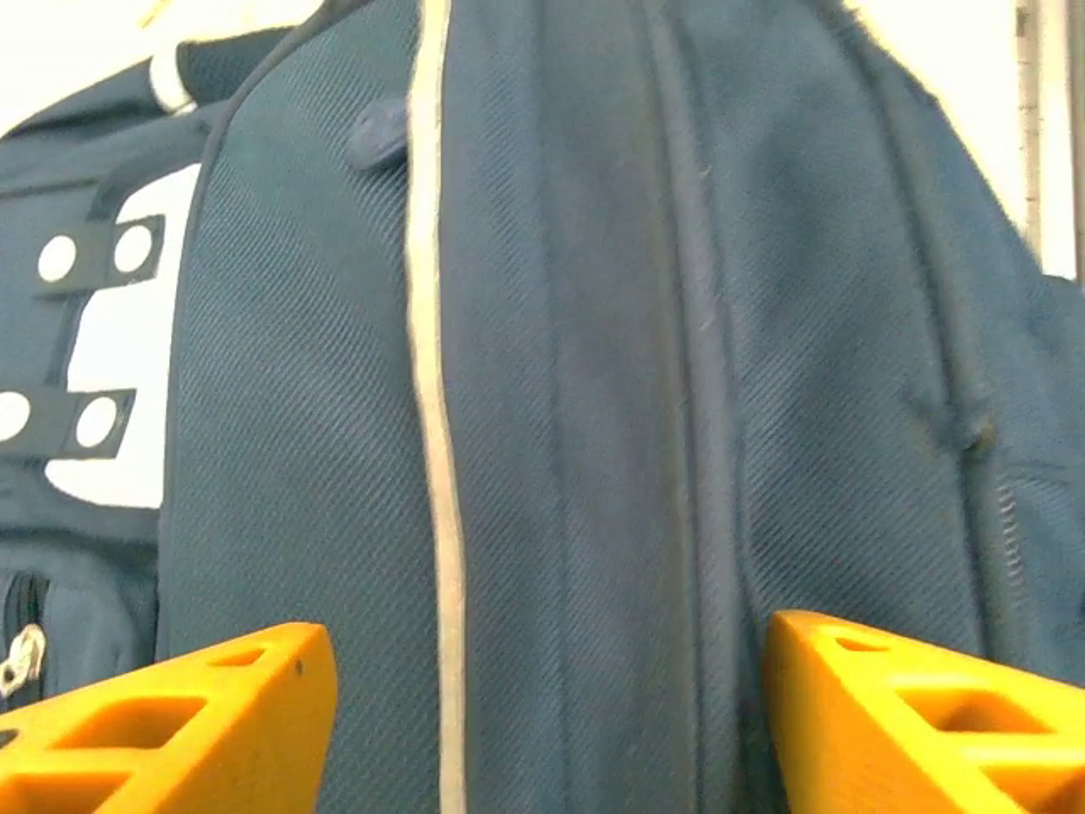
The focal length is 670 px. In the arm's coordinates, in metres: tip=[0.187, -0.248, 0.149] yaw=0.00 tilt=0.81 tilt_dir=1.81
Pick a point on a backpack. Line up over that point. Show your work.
Backpack: pixel (612, 331)
Spot straight below the gripper: (560, 652)
Error right in the image ≈ 0.010 m
Error up in the image ≈ 0.048 m
Image right, in the arm's axes = (cos(yaw), sin(yaw)) = (cos(0.00), sin(0.00)) = (1.000, 0.000)
Image up, in the arm's axes = (-sin(yaw), cos(yaw)) = (0.000, 1.000)
Move = error right × image right + error up × image up = 0.010 × (1.000, 0.000) + 0.048 × (0.000, 1.000) = (0.010, 0.048) m
Target = tip + move = (0.187, -0.248) + (0.010, 0.048) = (0.197, -0.200) m
Length of the move = √(0.010² + 0.048²) = 0.049 m
Lined up before moving (within 0.02 m)? 0.049 ≥ 0.02, so no
